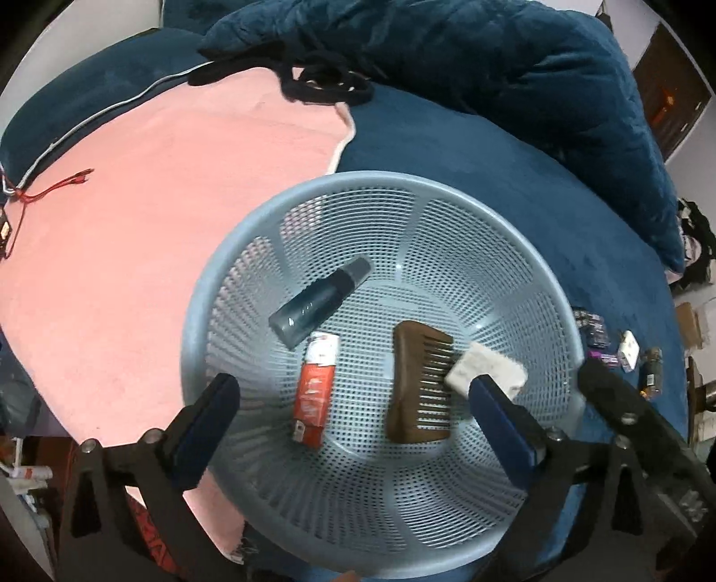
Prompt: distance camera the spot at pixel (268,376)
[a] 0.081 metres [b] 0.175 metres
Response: [b] 0.175 metres

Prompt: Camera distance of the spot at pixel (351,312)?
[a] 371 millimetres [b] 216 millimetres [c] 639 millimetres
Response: [b] 216 millimetres

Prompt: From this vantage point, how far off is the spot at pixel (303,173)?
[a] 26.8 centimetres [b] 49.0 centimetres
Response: [a] 26.8 centimetres

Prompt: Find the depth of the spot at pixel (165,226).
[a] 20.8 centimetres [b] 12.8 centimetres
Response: [a] 20.8 centimetres

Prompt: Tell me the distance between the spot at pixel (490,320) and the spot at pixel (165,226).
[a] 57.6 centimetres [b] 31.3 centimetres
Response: [b] 31.3 centimetres

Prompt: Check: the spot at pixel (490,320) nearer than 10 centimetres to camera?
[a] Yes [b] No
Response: [b] No

